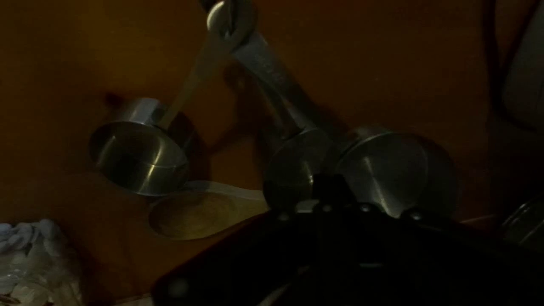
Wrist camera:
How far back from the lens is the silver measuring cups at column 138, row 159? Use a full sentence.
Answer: In camera coordinates, the silver measuring cups at column 138, row 159 has a depth of 21.9 centimeters.
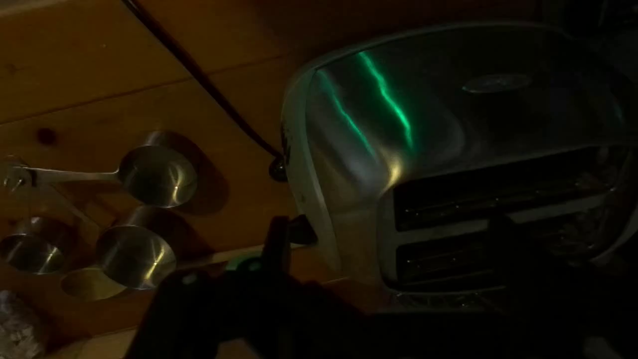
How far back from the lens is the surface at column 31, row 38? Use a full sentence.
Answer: In camera coordinates, the surface at column 31, row 38 has a depth of 30.3 centimeters.
